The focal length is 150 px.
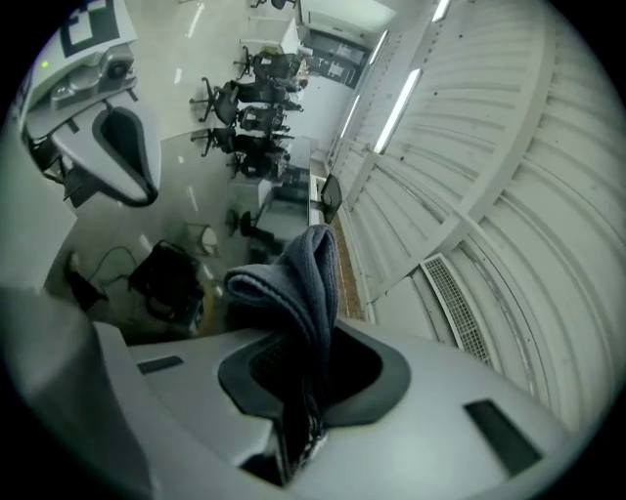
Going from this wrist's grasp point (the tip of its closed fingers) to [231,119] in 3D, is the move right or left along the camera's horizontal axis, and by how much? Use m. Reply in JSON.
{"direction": "left", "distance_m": 1.297}

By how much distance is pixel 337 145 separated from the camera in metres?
4.24

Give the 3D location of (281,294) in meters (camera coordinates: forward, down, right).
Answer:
(0.080, 0.027, -0.020)

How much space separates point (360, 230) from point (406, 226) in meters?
0.98

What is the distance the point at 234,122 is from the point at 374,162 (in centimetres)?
262.3

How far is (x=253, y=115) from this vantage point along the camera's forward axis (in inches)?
76.69

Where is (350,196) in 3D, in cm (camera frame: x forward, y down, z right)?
(273.8, -95.2, 65.7)

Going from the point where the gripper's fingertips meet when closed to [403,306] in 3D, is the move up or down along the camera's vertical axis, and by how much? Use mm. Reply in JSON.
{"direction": "down", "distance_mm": 371}

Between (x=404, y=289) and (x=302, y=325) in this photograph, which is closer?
(x=302, y=325)

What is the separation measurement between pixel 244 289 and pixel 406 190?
1.91 metres

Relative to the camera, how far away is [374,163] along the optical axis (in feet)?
7.45

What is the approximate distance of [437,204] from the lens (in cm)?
107.3

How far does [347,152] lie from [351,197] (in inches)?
83.23

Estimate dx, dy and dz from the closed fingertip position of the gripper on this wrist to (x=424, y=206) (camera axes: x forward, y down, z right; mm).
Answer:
(1121, -438, 1062)

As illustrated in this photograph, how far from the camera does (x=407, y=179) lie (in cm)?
149.5

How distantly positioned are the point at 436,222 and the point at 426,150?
84.2 cm

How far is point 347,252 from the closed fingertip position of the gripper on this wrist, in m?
1.83

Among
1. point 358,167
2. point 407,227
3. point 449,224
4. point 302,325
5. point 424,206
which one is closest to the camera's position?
point 302,325

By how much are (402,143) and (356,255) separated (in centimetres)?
167.4

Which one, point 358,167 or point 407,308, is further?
point 358,167

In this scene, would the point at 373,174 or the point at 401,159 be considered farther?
the point at 373,174

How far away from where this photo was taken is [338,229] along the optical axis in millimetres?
2194

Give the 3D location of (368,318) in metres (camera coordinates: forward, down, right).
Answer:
(1.160, 0.629, 0.445)

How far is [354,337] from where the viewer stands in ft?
0.24

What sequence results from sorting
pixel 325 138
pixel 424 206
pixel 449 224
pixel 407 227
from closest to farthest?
1. pixel 449 224
2. pixel 424 206
3. pixel 407 227
4. pixel 325 138

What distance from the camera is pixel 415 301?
2.742 feet

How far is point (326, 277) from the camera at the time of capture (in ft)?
0.29
